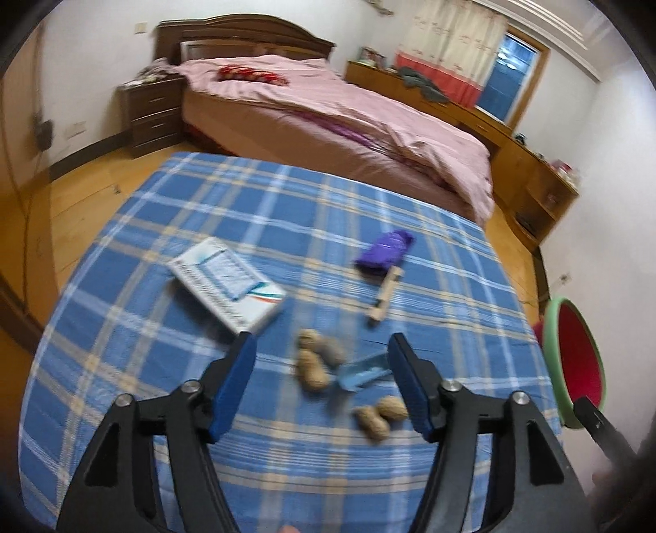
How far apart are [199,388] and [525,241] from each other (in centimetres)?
272.6

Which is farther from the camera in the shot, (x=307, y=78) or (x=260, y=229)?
(x=307, y=78)

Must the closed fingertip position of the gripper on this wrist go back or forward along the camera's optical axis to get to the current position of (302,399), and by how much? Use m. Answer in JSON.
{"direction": "forward", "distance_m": 0.026}

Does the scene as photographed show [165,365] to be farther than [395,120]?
No

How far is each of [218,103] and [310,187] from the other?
1216mm

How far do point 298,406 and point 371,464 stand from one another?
2.62 inches

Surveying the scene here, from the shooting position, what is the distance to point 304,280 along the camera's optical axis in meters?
0.226

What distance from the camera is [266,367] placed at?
0.541 ft

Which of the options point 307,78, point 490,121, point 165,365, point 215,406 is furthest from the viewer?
point 490,121

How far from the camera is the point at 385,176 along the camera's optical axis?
81.7cm

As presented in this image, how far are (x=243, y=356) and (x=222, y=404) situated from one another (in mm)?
26

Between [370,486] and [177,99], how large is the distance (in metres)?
1.924

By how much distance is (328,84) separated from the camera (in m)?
1.624

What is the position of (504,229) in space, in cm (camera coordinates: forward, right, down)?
(197.7, 174.6, -40.5)

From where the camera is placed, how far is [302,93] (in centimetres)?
108.0

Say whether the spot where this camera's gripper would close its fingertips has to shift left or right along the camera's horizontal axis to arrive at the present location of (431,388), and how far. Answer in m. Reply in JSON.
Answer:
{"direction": "right", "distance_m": 0.036}

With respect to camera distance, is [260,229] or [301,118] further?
[301,118]

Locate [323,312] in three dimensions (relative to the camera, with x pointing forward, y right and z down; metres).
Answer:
(0.208, -0.001, 0.034)

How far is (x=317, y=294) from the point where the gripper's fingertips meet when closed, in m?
0.090

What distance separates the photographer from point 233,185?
0.970ft

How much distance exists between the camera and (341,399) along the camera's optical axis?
0.533 feet

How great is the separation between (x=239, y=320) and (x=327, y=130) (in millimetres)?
929

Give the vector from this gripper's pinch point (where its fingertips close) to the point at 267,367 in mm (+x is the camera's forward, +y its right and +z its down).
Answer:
(35, -40, 33)

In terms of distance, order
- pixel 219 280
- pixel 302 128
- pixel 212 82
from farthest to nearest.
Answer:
1. pixel 212 82
2. pixel 302 128
3. pixel 219 280

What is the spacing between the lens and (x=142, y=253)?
194 mm

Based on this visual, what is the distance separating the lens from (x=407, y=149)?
2.506 ft

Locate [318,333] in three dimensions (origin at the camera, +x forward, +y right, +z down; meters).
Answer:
(0.182, -0.005, 0.046)
